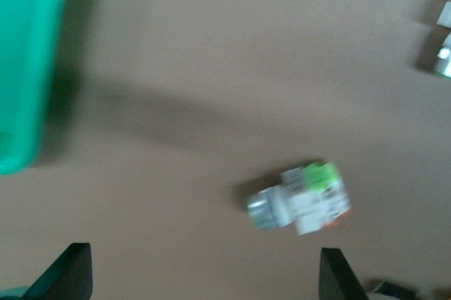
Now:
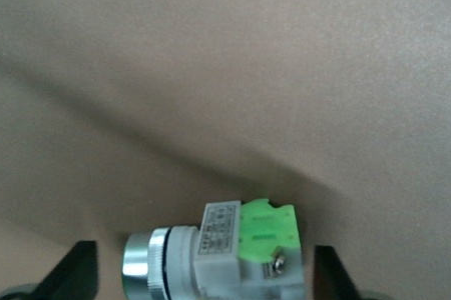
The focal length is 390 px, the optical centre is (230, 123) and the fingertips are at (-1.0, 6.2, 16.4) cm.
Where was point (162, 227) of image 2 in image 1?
[263, 191]
